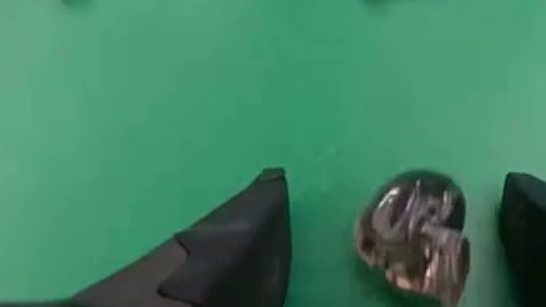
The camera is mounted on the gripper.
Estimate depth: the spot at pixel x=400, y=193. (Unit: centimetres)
10.4
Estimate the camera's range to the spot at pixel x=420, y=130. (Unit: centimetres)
11.9
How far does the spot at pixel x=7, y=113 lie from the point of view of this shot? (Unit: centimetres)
14.0
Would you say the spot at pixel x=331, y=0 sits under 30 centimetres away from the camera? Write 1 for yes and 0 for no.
1
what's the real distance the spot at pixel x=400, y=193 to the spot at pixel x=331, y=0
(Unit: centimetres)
5.7
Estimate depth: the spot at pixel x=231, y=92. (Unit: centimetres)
13.1
